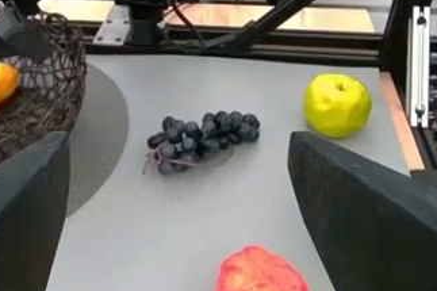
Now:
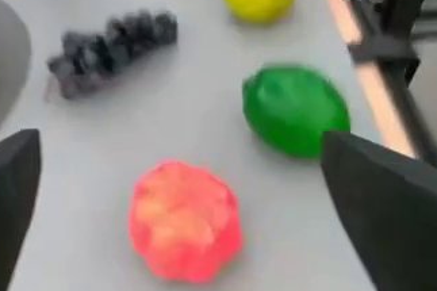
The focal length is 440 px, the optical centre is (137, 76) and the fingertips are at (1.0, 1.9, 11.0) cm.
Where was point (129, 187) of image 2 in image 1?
[214, 264]
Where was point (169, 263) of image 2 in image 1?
out of view
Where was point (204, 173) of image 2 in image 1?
[283, 262]
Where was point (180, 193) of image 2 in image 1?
[262, 275]
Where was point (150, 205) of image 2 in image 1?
[236, 280]
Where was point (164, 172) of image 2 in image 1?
[248, 254]
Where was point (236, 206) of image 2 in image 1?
out of view
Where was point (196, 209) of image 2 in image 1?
[276, 290]
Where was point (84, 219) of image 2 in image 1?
[169, 283]
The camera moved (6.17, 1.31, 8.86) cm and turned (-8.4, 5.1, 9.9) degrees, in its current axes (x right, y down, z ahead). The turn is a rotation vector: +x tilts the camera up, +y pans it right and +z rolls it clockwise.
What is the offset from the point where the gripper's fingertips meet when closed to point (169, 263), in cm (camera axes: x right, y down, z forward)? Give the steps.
In image 1: out of view, so can't triangulate
Depth by eye ≈ 26.5 cm
Right of the camera ≈ 2.0 cm
Down from the camera ≈ 11.4 cm
Offset = (right, down, depth) - fingertips = (2.0, 11.4, 26.5) - (1.0, 1.9, 11.0) = (1.0, 9.5, 15.5) cm
Between the fingers? no
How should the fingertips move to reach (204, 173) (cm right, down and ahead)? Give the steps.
In image 1: (283, 262)
Lens distortion: small
With the camera's turn undone = (283, 262) rotated by (8.4, -5.1, -9.9) degrees = (258, 164)
Parallax in x = 258 - 204 = 54 px
Pixels from centre = 258 - 137 = 121 px
Depth = (focal length * move right - pixels from centre * move ahead) / parallax = (440 * 6.17 - 121 * 8.86) / 54 = (2714.8 - 1072.06) / 54 = 1642.74 / 54 = 30.4 cm
Right of the camera = (x - centre x) * depth / focal length = (204 - 137) * 30.4 / 440 = 4.6 cm
Down from the camera = (y - centre y) * depth / focal length = (173 - 76) * 30.4 / 440 = 6.7 cm
Offset = (right, down, depth) - fingertips = (4.6, 6.7, 30.4) - (1.0, 1.9, 11.0) = (3.6, 4.8, 19.4) cm
Between the fingers? no
